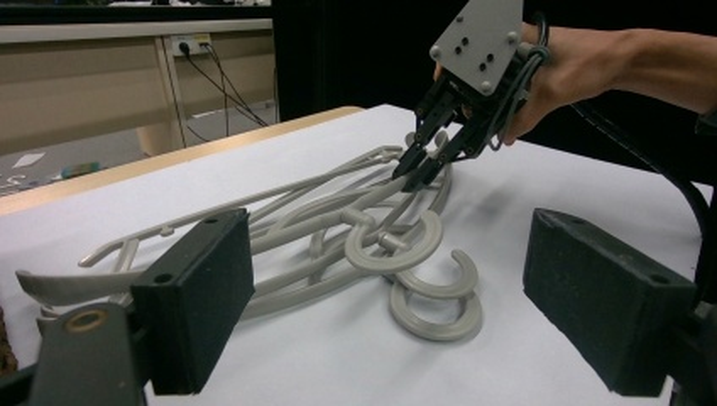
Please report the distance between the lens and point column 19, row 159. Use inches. Point column 19, row 159 sits 76.2 in from the camera.
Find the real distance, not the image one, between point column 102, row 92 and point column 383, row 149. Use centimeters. Taking depth into account, point column 102, row 92 and point column 383, row 149 are 142.5 cm apart.
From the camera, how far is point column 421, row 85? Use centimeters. Looking through the camera, point column 421, row 85 is about 122.0 cm away.
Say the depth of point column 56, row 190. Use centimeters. The distance between the lens and point column 56, row 190 is 42.7 cm.
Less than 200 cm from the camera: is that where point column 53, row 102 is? Yes.
